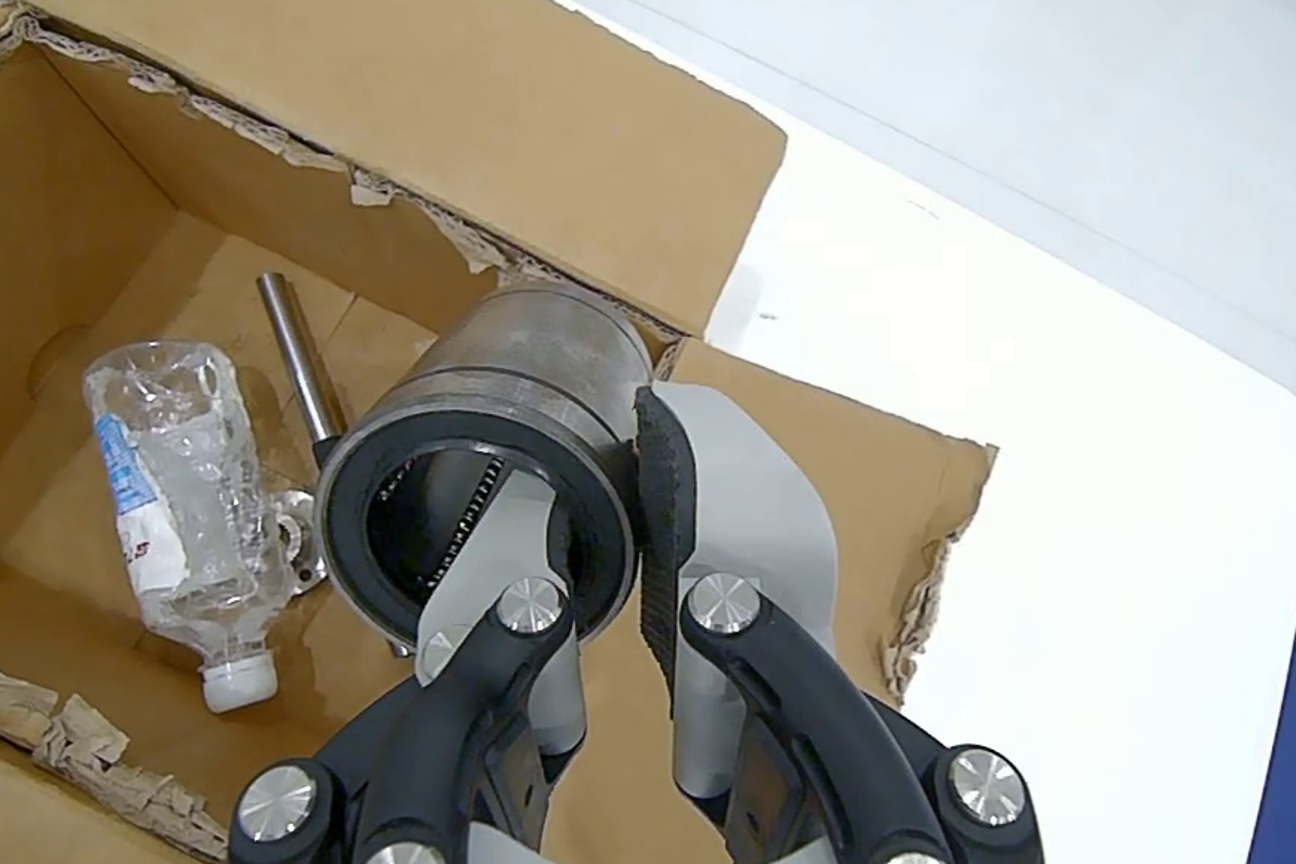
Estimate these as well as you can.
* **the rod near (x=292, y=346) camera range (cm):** 39.2
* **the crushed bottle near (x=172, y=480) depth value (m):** 0.334
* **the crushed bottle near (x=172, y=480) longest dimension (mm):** 176
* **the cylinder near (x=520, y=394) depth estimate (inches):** 4.5
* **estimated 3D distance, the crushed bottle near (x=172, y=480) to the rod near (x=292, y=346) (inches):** 3.7
